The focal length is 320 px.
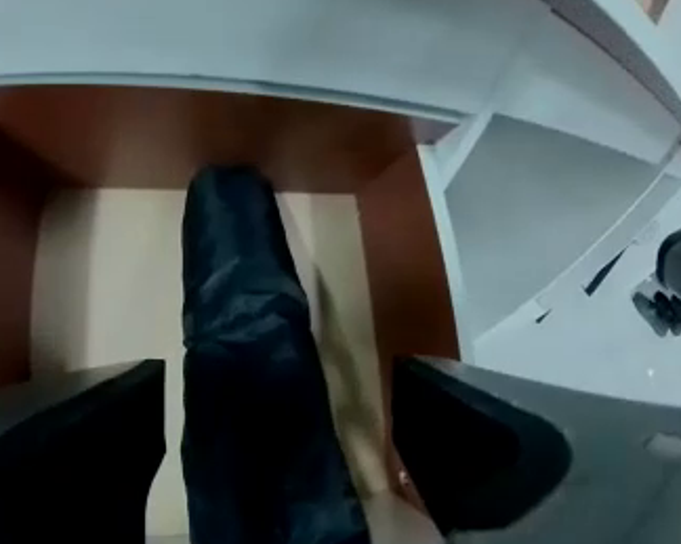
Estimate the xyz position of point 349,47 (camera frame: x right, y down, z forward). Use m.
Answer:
(0.007, -0.099, 0.119)

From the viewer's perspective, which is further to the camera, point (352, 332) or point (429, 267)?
point (352, 332)

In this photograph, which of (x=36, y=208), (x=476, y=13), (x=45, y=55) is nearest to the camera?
(x=45, y=55)

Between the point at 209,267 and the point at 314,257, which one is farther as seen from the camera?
the point at 314,257

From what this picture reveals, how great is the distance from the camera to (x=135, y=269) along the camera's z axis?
0.21m

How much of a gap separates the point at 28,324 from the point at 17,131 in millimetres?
145

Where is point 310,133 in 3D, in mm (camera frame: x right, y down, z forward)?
(-17, -82, 176)

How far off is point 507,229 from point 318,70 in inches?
15.40

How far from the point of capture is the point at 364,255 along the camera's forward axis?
0.29 meters

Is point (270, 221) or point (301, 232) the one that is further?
point (301, 232)

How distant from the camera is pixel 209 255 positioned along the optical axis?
15.9cm

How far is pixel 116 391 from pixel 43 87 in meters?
0.14

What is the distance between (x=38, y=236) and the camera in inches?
7.14

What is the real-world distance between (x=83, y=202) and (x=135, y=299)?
91 mm

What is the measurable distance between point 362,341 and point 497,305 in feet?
1.54

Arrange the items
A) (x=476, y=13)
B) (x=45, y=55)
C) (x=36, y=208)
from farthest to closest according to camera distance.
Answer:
(x=36, y=208)
(x=476, y=13)
(x=45, y=55)

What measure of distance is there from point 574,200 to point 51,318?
601mm

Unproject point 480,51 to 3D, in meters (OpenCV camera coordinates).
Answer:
(0.081, -0.114, 0.142)

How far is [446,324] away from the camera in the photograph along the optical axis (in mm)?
211

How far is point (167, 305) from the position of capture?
22.2cm

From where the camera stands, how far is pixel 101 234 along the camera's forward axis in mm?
205

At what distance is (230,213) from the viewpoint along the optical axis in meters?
0.17

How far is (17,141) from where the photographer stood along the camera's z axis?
119mm
